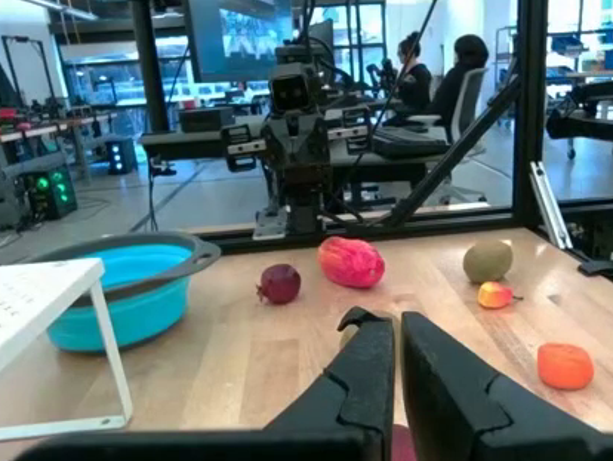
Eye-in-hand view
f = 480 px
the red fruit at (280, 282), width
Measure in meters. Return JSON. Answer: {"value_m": 0.045}
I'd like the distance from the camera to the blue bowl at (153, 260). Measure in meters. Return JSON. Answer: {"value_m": 0.586}
